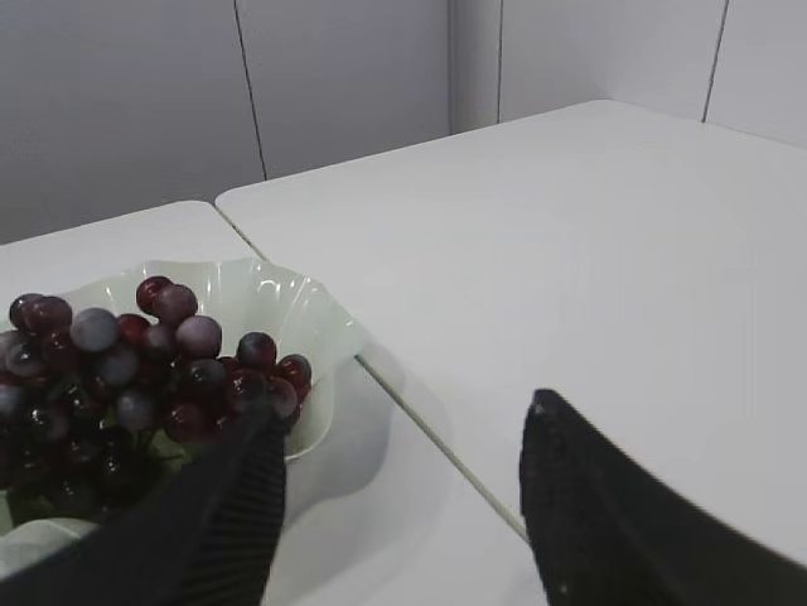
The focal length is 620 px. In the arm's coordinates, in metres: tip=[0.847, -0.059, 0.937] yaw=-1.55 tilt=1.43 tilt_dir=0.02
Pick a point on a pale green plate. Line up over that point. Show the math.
Pale green plate: pixel (304, 317)
Where the gripper would land: below the image
Gap right in the image ≈ -0.052 m
Gap up in the image ≈ 0.220 m
Image right, in the arm's axes = (cos(yaw), sin(yaw)) = (cos(-1.55), sin(-1.55)) = (0.021, -1.000)
Image up, in the arm's axes = (-sin(yaw), cos(yaw)) = (1.000, 0.021)
Move = gap right * image right + gap up * image up = -0.052 * (0.021, -1.000) + 0.220 * (1.000, 0.021) = (0.219, 0.057) m
Goal = tip + move = (0.847, -0.059) + (0.219, 0.057) = (1.066, -0.002) m
Distance to move = sqrt(0.219^2 + 0.057^2) = 0.226 m
Already lined up (within 0.02 m)? 0.226 >= 0.02, so no
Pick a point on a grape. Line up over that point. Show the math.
Grape: pixel (126, 366)
Where the gripper would land: below the image
Gap right in the image ≈ -0.114 m
Gap up in the image ≈ 0.122 m
Image right, in the arm's axes = (cos(yaw), sin(yaw)) = (cos(-1.55), sin(-1.55)) = (0.021, -1.000)
Image up, in the arm's axes = (-sin(yaw), cos(yaw)) = (1.000, 0.021)
Move = gap right * image right + gap up * image up = -0.114 * (0.021, -1.000) + 0.122 * (1.000, 0.021) = (0.120, 0.117) m
Goal = tip + move = (0.847, -0.059) + (0.120, 0.117) = (0.967, 0.058) m
Distance to move = sqrt(0.120^2 + 0.117^2) = 0.168 m
Already lined up (within 0.02 m)? 0.168 >= 0.02, so no
